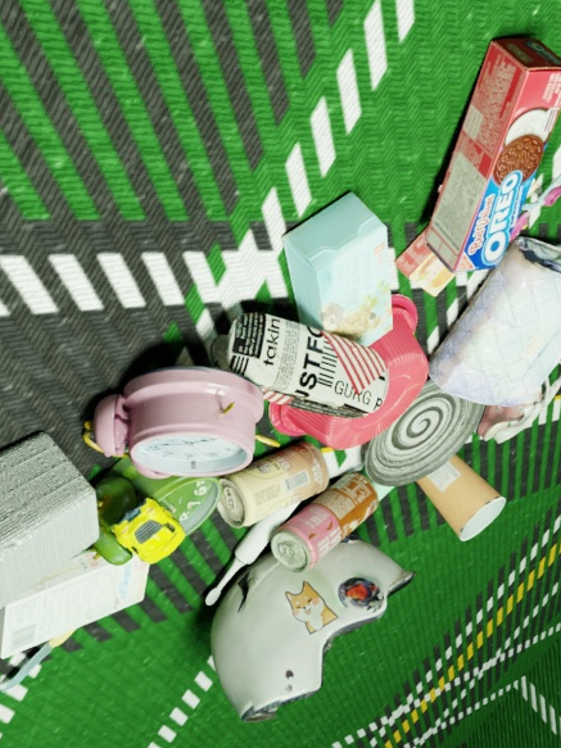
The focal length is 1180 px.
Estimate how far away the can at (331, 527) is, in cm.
138.2
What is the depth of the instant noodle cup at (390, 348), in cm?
120.4
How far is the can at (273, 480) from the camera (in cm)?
124.4
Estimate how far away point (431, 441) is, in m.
1.423
